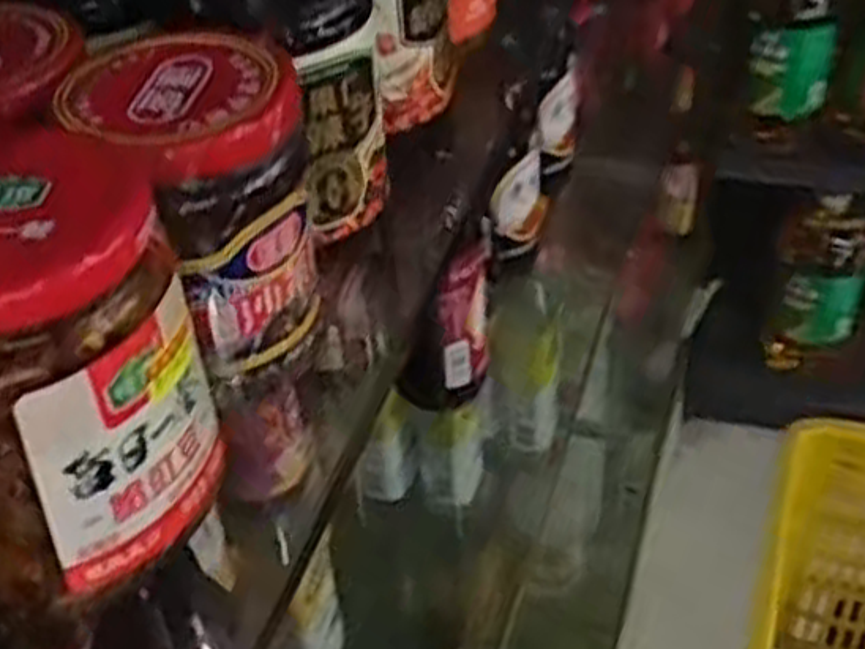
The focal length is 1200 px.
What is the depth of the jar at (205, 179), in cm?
33.1
